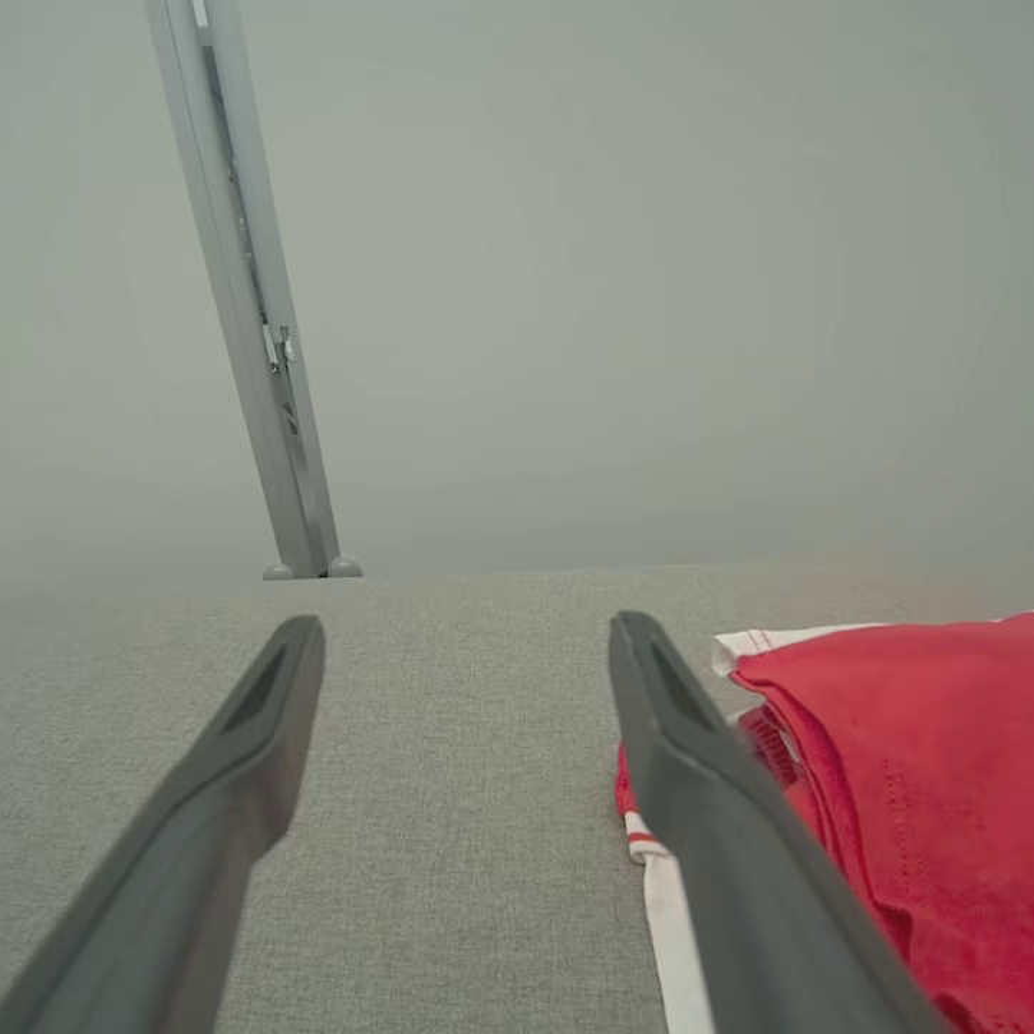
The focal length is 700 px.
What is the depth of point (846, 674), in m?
0.231
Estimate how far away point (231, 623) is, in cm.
45.7
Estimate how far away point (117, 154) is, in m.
0.654
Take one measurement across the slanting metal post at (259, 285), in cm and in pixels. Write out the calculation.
Actual span ≈ 7.6 cm
Edges: (214, 295), (287, 280)
Apparent span = √((287 - 214)² + (295 - 280)²) = 75 px
